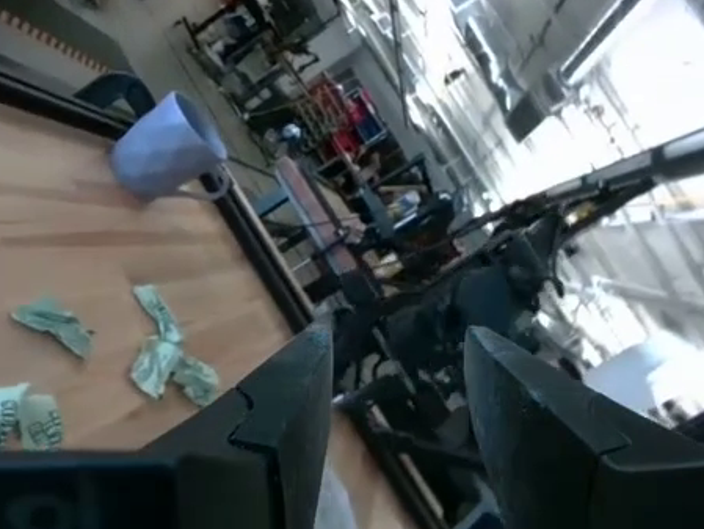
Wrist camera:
Judge whether the surface at (471, 62) lies more than 2 metres away from the camera.
A. No B. Yes
B
So how far away from us is the surface at (428, 52) in this picture?
A. 4.6 metres B. 2.3 metres C. 9.2 metres
A
Please report how much more distance separates the camera from the surface at (515, 52) than from the surface at (206, 142).
A. 6.7 metres B. 3.5 metres
B
How far is the surface at (645, 364) from me, looking through this camera?
A. 3.8 metres B. 0.4 metres C. 1.8 metres D. 0.9 metres
A
Which one is more in the foreground, the surface at (348, 41) or the surface at (569, 429)?
A. the surface at (348, 41) B. the surface at (569, 429)
B
What's the 3D distance the surface at (428, 52) to the surface at (471, 62)?
A. 0.2 metres B. 0.4 metres
B
What distance separates the surface at (569, 429) from the surface at (348, 41)?
A. 5.0 metres B. 1.1 metres C. 0.5 metres D. 2.3 metres
A
